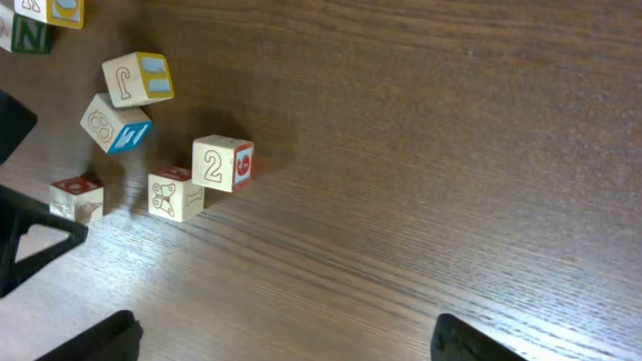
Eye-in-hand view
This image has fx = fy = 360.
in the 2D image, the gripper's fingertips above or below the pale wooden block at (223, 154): Below.
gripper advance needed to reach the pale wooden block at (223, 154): 14.6 cm.
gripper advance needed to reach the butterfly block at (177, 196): 15.5 cm.
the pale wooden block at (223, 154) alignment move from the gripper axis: Left 3.9 cm; up 0.2 cm.
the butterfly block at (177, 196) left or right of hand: Left.
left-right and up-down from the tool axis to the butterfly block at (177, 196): Left 7.4 cm; down 3.1 cm.
